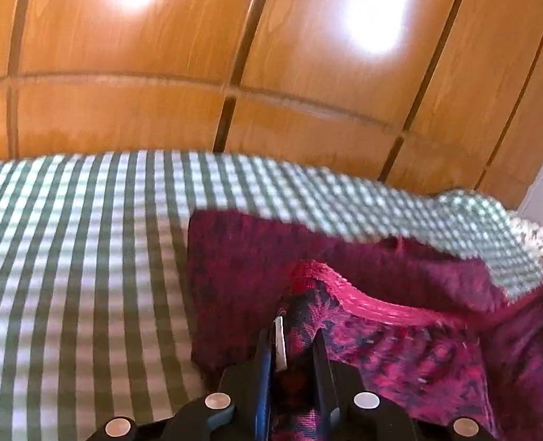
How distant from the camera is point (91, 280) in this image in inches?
10.60

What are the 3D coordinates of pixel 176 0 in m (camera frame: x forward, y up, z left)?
(0.414, 0.355, 0.154)

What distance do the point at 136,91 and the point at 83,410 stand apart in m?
0.475

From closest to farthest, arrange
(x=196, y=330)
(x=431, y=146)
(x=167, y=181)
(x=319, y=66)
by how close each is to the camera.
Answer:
(x=196, y=330), (x=167, y=181), (x=319, y=66), (x=431, y=146)

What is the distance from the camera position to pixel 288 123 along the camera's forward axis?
1.975 feet

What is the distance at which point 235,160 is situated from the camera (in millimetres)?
558

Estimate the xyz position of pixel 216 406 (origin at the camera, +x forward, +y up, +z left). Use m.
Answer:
(0.070, -0.045, 0.014)

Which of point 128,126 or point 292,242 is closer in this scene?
point 292,242

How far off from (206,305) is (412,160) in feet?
2.217

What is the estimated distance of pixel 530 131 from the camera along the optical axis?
2.690 feet

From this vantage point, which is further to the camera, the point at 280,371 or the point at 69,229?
the point at 69,229

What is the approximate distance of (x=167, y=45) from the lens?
45.4 centimetres

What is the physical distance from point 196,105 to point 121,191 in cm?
21.6

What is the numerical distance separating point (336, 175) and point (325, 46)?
0.841ft

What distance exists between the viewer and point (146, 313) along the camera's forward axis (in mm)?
258

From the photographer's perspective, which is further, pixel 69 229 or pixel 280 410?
pixel 69 229

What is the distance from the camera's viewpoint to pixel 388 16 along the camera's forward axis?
51.2 cm

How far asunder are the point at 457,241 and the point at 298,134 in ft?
1.310

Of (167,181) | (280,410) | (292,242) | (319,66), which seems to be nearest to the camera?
(280,410)

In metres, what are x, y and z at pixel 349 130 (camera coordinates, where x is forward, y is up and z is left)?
(0.651, 0.191, -0.161)

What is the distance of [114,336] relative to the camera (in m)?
0.228

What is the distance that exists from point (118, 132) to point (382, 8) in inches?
20.98

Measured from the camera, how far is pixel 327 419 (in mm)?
67
